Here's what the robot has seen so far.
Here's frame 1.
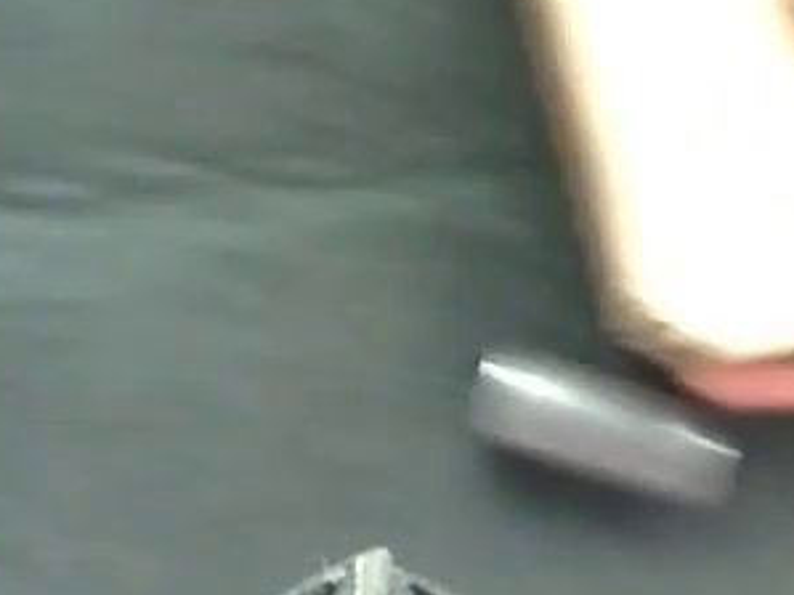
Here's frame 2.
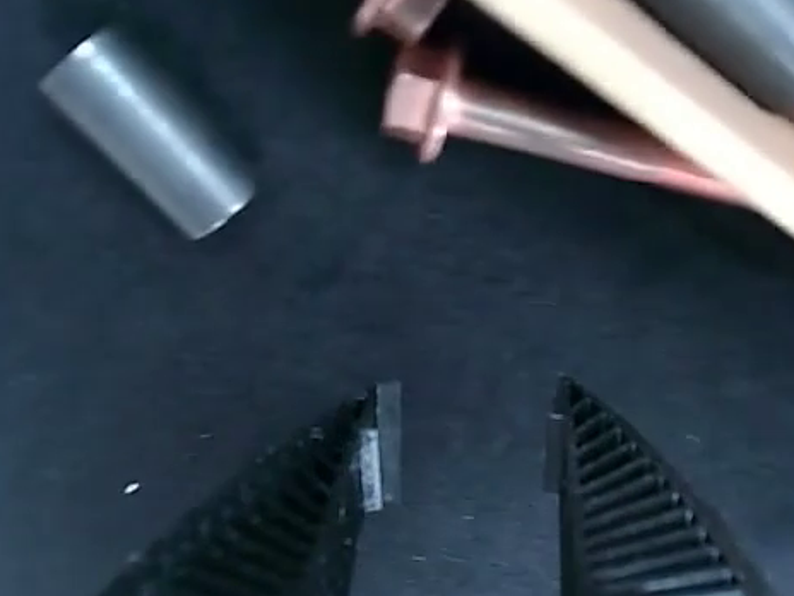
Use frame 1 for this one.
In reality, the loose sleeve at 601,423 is 0.017m wide.
